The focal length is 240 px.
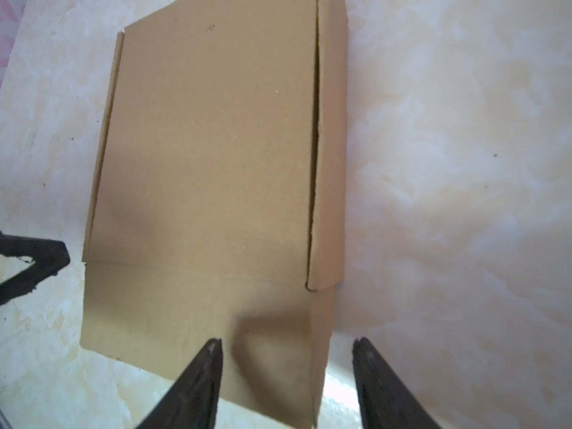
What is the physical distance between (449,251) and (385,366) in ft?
0.227

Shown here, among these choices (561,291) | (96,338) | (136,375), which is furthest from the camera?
(136,375)

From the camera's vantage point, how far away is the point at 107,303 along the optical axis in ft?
0.453

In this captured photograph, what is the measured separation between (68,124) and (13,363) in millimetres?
256

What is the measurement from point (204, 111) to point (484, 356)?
0.170 m

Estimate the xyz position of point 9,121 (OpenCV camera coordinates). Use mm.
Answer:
(-409, -129, 353)

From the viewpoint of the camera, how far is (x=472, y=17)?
0.127 m

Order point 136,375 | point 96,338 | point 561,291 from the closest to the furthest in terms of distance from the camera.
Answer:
point 561,291, point 96,338, point 136,375

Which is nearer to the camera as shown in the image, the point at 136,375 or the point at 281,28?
the point at 281,28

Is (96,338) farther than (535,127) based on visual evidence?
Yes

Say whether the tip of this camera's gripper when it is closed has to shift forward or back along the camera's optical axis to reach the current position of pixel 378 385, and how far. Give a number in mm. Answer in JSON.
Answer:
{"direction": "back", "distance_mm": 25}

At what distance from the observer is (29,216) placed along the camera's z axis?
11.45 inches

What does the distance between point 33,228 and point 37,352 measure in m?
0.131

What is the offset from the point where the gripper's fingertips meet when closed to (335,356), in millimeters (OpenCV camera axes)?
(28, 21, 36)

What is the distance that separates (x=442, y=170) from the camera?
0.123 m

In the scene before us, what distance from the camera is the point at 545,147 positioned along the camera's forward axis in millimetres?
108

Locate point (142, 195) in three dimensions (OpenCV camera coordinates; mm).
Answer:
(-81, -10, 135)

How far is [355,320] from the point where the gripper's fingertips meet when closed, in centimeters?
5.2

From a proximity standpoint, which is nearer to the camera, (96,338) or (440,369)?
(440,369)

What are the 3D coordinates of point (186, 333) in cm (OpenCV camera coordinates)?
(-4.6, 5.2, 11.2)

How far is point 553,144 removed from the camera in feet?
0.351

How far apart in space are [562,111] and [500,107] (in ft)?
0.072

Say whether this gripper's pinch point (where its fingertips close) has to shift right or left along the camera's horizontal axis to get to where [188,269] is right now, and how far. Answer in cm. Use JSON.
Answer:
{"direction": "left", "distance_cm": 4.6}

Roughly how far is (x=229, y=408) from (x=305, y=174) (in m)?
0.148

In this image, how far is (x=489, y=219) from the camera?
11.2cm

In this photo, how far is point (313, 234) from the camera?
9.2cm

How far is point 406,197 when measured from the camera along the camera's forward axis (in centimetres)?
12.7
